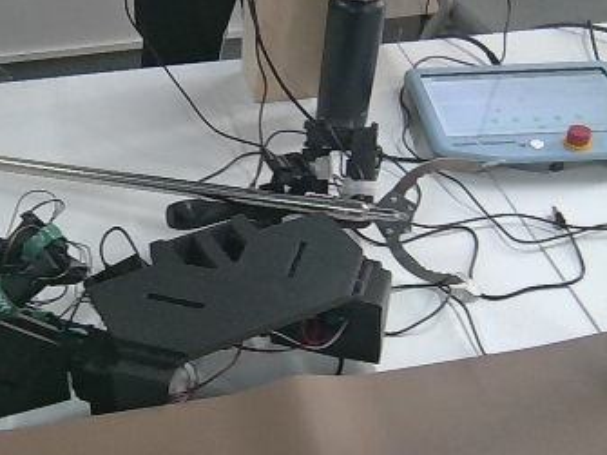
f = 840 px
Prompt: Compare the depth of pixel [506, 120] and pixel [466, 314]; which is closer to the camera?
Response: pixel [466, 314]

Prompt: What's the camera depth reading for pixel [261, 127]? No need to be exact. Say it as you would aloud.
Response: one thousand one hundred fifty-one millimetres

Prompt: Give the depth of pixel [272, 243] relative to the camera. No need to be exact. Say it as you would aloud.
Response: seven hundred eighty-seven millimetres

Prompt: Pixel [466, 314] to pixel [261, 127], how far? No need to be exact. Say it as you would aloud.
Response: four hundred millimetres

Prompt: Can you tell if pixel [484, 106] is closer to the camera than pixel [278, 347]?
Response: no

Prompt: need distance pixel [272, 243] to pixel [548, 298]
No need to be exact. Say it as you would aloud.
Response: three hundred thirty-eight millimetres

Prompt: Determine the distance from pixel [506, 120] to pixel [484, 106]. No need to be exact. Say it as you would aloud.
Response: forty-one millimetres

